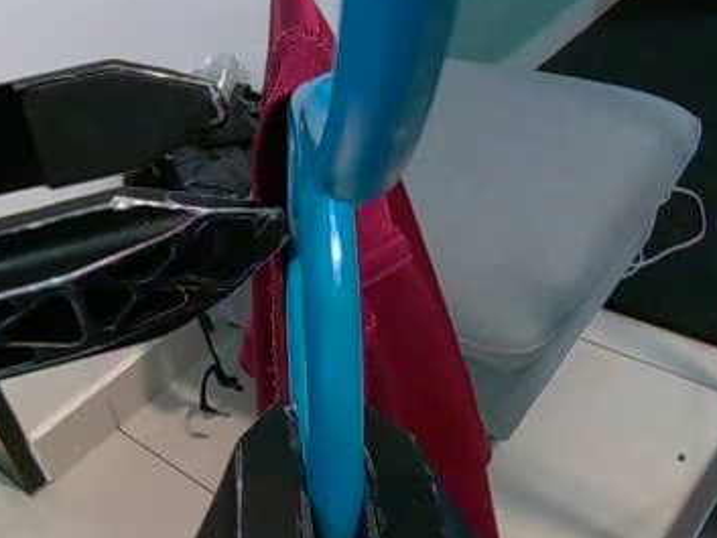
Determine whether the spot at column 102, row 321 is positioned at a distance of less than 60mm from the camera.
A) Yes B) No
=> B) No
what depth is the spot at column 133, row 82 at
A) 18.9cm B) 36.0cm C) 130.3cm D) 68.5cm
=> A) 18.9cm
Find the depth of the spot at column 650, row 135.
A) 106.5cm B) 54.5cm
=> A) 106.5cm
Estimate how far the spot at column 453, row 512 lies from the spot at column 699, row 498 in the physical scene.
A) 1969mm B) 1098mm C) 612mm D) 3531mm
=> B) 1098mm
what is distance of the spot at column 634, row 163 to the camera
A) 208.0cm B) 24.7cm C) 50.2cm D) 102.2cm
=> D) 102.2cm
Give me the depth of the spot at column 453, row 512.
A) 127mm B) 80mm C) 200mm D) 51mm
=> B) 80mm
